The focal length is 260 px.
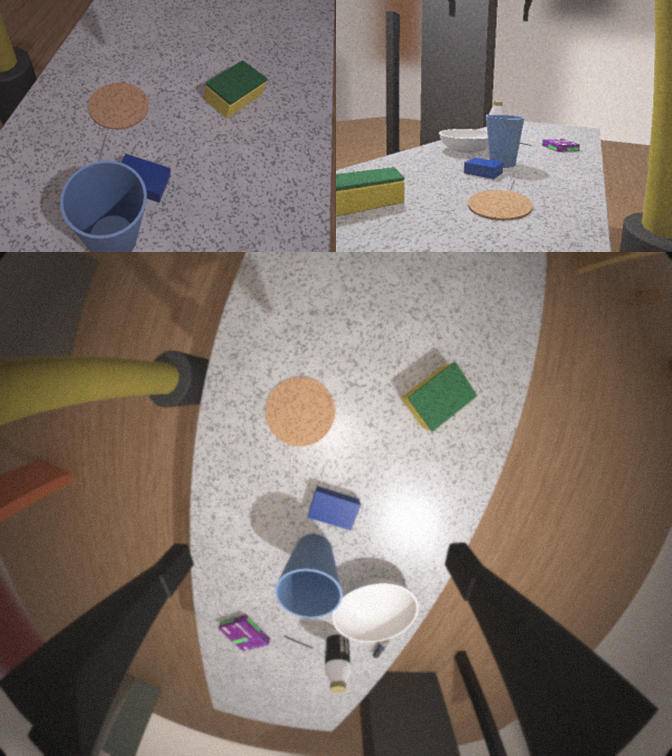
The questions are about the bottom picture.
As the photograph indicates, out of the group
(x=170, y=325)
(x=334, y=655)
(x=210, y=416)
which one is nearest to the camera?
(x=210, y=416)

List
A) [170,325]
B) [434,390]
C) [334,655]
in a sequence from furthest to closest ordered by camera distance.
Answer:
[170,325] → [334,655] → [434,390]

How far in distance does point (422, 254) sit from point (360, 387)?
25.3cm

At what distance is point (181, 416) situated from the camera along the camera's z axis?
0.90m

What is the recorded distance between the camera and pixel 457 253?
236mm

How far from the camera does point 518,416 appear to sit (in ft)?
1.11

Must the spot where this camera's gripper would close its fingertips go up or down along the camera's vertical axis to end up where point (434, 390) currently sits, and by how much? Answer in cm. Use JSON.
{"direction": "up", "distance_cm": 16.8}

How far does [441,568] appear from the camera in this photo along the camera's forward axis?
448mm

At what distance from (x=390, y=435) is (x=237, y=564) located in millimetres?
342

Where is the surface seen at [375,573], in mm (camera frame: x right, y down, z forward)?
(70, 125, 448)

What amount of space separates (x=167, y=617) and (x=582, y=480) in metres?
2.76

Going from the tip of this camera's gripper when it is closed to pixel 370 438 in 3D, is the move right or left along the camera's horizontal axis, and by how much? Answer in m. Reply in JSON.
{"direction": "right", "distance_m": 0.057}

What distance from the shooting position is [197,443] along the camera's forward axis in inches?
13.99

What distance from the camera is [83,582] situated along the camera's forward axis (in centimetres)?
129.6

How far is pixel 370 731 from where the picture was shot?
111.5cm

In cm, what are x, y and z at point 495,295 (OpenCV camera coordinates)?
(25.9, -33.7, 26.1)

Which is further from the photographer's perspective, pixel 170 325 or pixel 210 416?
pixel 170 325

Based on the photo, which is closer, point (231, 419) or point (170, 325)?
point (231, 419)

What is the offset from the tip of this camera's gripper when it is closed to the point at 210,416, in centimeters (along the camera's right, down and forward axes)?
(-17.9, -15.3, 24.2)

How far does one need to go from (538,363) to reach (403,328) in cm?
106.4

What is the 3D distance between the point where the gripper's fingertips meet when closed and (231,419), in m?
0.32

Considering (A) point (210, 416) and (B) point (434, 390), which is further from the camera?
(A) point (210, 416)

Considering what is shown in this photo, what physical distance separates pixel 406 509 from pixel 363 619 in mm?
243

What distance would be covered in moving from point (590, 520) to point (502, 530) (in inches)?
33.48

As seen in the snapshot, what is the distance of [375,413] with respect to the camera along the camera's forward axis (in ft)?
1.13

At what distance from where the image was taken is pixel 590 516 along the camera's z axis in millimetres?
1114

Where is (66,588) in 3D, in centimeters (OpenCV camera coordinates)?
(-249.3, 78.2, 135.1)
